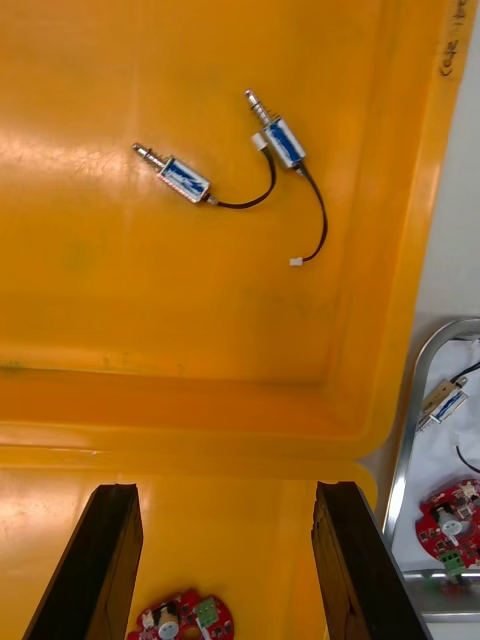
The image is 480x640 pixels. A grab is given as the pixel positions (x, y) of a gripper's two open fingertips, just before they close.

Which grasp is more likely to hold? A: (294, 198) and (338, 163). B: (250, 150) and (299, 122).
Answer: B

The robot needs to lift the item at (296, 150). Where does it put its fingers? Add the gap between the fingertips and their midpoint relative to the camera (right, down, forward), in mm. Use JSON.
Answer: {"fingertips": [[255, 160], [301, 124]], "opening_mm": 37, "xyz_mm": [31, -108, 253]}

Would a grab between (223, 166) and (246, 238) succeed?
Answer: Yes

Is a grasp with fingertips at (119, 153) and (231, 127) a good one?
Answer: No

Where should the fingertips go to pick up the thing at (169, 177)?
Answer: [[188, 219], [208, 157]]

